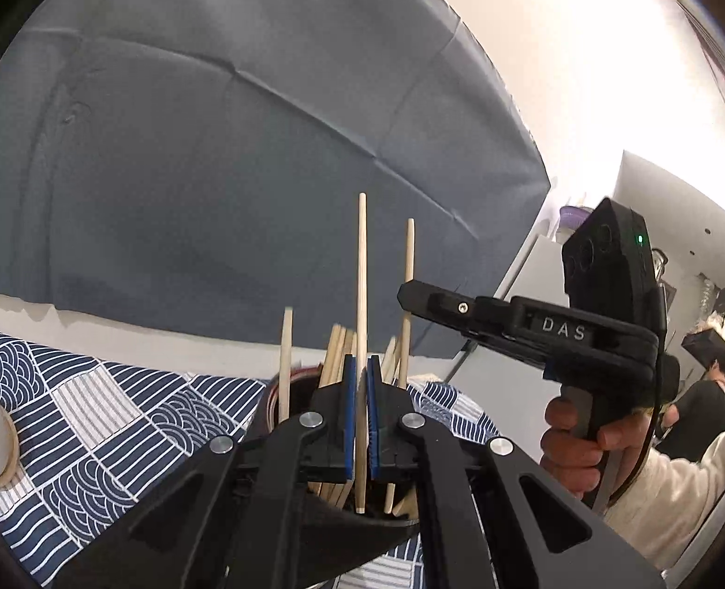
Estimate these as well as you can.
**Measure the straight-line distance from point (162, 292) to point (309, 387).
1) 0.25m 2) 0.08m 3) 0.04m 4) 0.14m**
1

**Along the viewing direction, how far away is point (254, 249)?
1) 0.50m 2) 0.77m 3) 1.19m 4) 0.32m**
4

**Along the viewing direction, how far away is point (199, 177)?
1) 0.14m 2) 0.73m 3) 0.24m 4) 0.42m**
3

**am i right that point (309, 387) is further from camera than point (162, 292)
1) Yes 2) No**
2

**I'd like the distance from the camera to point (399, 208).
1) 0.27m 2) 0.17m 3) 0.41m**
3

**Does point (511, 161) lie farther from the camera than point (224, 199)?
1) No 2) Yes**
2

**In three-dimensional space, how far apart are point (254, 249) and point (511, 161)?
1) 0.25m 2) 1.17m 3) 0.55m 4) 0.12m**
3

